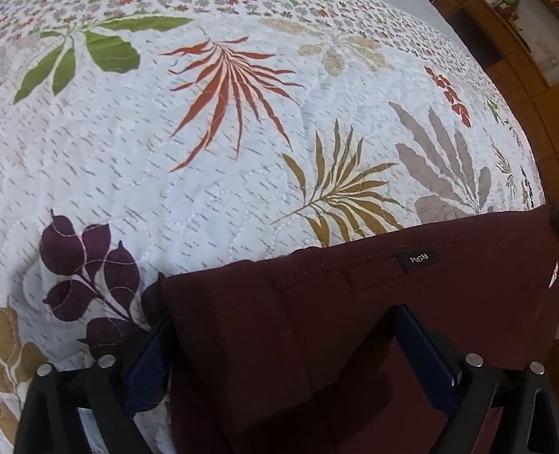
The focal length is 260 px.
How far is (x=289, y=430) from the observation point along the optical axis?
81mm

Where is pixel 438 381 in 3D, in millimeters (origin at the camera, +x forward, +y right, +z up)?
(66, 55, -54)

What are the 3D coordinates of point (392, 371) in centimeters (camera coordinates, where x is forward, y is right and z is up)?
(10.5, 5.5, -7.2)

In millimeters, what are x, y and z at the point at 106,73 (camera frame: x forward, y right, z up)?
(109, -105, 92)

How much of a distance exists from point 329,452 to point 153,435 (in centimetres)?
7.9

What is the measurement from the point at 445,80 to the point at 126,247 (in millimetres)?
394

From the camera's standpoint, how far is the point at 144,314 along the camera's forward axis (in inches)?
3.61

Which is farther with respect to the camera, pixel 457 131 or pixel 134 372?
pixel 457 131

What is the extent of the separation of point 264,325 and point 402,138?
17.5 centimetres

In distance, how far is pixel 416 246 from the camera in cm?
14.2

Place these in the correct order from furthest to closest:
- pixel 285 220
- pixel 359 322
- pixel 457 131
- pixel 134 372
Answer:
pixel 457 131, pixel 285 220, pixel 359 322, pixel 134 372

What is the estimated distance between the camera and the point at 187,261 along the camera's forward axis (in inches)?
4.19

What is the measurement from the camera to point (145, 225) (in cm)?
10.2

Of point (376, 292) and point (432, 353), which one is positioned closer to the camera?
point (432, 353)

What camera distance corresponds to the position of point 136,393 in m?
0.061

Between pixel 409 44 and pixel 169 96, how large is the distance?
32.6 cm

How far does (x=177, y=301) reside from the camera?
92 mm

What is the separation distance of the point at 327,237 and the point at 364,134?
85mm

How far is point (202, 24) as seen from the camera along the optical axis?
0.484 feet

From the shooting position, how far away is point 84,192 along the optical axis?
92mm

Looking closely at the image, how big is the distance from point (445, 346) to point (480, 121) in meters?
0.367

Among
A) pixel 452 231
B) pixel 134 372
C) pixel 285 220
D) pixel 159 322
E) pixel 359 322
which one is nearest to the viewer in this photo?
pixel 134 372
